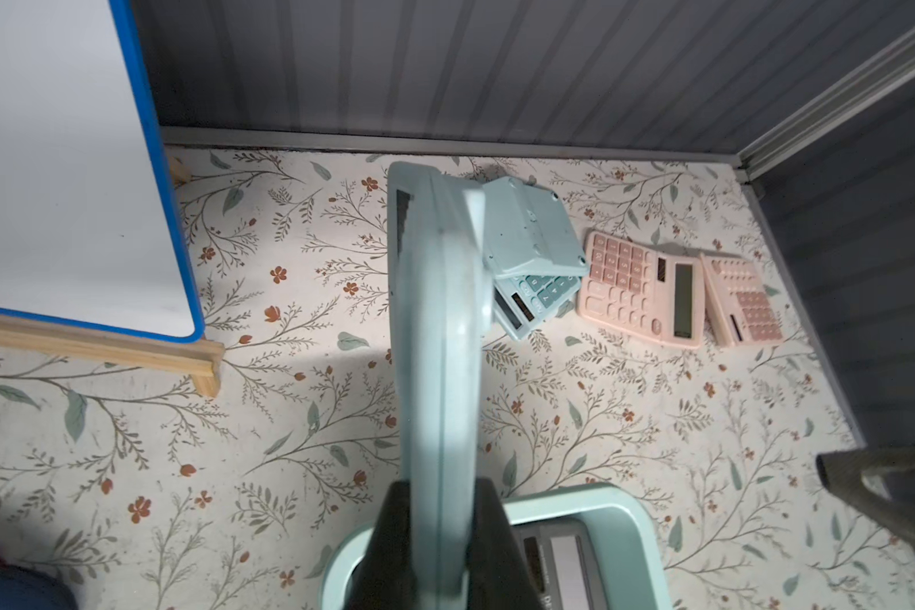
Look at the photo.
<question>the pink calculator near (641, 293) broader than 5.7 cm</question>
<answer>Yes.</answer>
